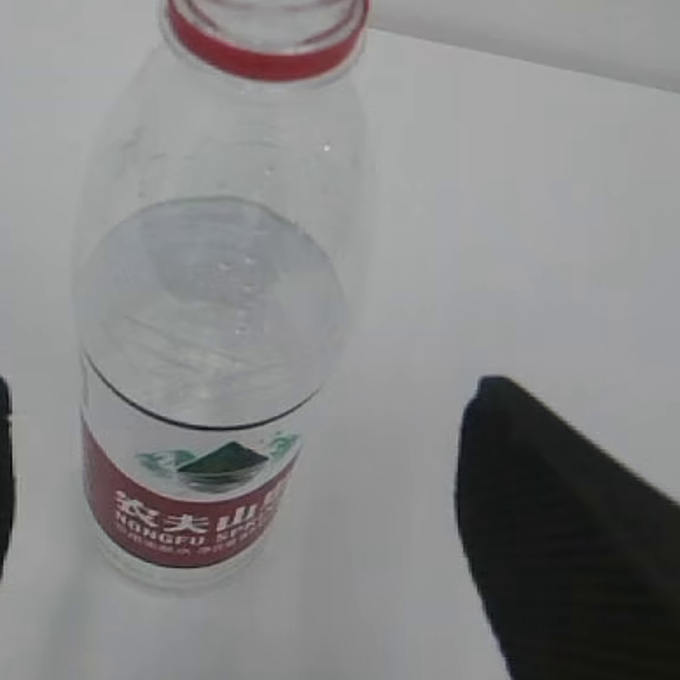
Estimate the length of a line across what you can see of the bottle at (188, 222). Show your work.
Actual span: about 12.8 cm
Opposite edges: (83, 201), (362, 257)
Apparent span = sqrt((362 - 83)^2 + (257 - 201)^2) = 285 px
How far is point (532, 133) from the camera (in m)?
0.443
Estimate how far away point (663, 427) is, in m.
0.348
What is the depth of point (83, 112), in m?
0.418
